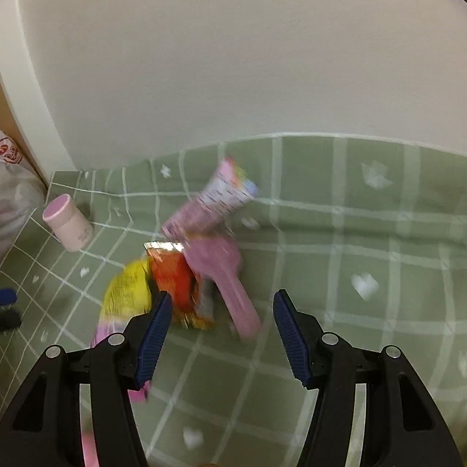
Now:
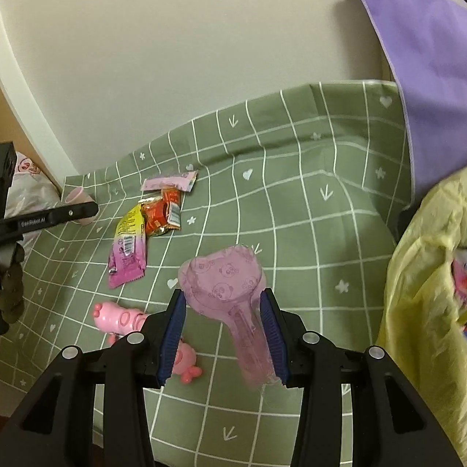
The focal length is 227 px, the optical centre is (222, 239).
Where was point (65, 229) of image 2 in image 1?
[44, 248]
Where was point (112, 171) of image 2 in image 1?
[117, 179]
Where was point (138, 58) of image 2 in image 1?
out of view
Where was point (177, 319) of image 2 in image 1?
on the gripper
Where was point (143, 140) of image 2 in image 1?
[171, 147]
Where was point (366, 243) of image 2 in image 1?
out of view
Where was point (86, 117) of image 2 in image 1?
[88, 89]
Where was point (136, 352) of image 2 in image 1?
on the gripper
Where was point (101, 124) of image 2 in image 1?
[107, 103]
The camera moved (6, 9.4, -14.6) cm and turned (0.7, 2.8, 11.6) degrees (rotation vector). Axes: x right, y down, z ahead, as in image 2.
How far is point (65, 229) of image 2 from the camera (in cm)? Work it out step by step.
Same point in image 1: (44, 248)
Lens distortion: too large to triangulate
Depth by eye ≈ 40.1 cm
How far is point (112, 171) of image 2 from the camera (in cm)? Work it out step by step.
Same point in image 1: (117, 179)
Lens distortion: too large to triangulate
Depth by eye ≈ 40.4 cm
